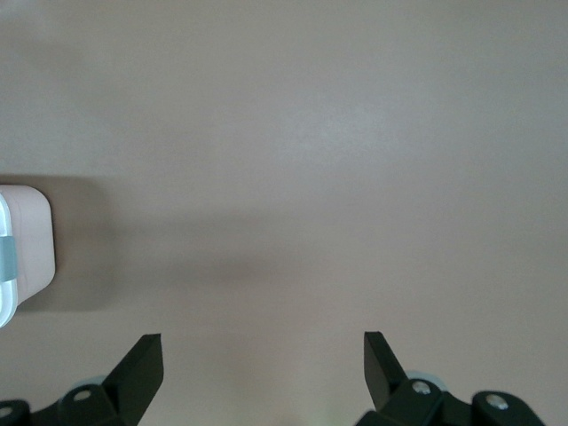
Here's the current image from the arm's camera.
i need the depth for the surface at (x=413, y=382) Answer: 0.112 m
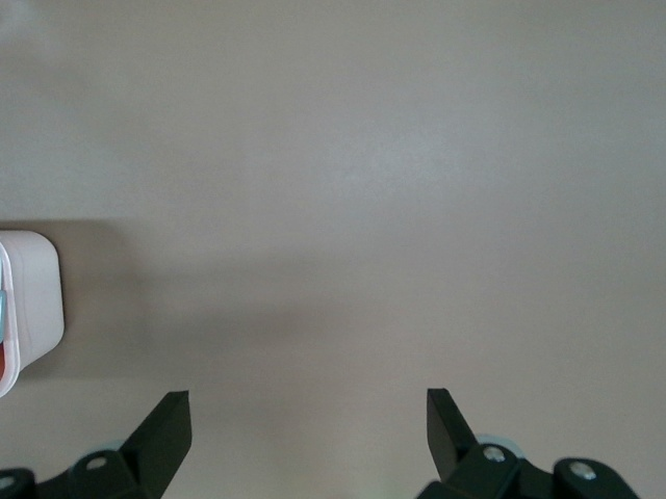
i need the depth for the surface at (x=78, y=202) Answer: 0.625 m
